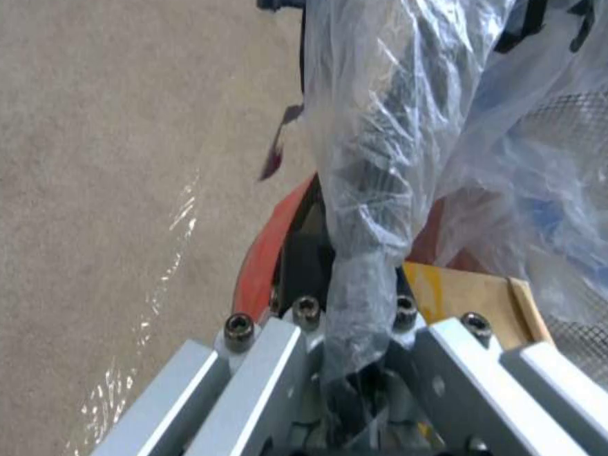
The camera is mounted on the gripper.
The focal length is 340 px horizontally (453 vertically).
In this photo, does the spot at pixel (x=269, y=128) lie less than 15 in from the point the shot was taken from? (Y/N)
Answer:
N
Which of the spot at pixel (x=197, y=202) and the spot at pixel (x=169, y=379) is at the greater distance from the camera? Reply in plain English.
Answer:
Comparing the spot at pixel (x=169, y=379) and the spot at pixel (x=197, y=202), the more distant object is the spot at pixel (x=197, y=202).
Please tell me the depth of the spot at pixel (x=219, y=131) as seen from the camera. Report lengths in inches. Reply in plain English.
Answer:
The range from the camera to the spot at pixel (x=219, y=131) is 25.8 in.
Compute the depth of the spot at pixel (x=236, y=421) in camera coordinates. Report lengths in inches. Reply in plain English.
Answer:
The depth at the spot at pixel (x=236, y=421) is 2.6 in.
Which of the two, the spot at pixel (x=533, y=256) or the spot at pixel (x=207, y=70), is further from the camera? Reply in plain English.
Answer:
Checking the spot at pixel (x=533, y=256) against the spot at pixel (x=207, y=70), the farther from the camera turns out to be the spot at pixel (x=207, y=70).
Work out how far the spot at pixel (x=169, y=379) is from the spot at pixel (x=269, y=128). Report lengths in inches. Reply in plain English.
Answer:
The 3D distance between the spot at pixel (x=169, y=379) and the spot at pixel (x=269, y=128) comes to 26.0 in.
